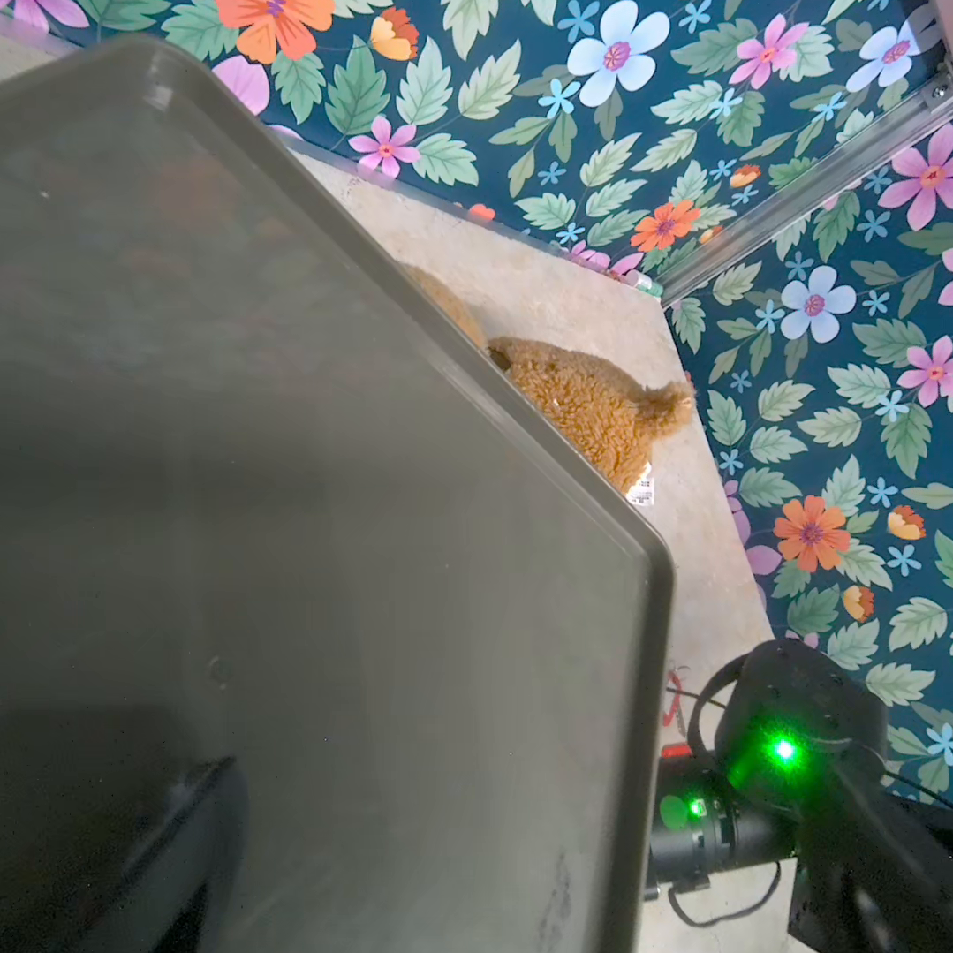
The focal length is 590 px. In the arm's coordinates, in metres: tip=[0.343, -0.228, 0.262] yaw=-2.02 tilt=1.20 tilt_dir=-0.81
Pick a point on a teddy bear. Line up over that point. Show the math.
Teddy bear: at (608, 414)
Where the gripper would land: (398, 809)
Gap right in the picture ~ 0.164 m
Gap up in the picture ~ 0.217 m
Picture right, in the arm's axes = (cos(yaw), sin(yaw)) = (cos(-2.02), sin(-2.02)) = (-0.434, -0.901)
Picture up, in the arm's axes = (-sin(yaw), cos(yaw)) = (0.901, -0.434)
Move = gap right * picture right + gap up * picture up = 0.164 * (-0.434, -0.901) + 0.217 * (0.901, -0.434) = (0.124, -0.242) m
New position = tip + move = (0.343, -0.228) + (0.124, -0.242) = (0.467, -0.470) m
Length of the move = sqrt(0.124**2 + (-0.242)**2) = 0.272 m
Lined up already (within 0.02 m)? 0.272 >= 0.02, so no
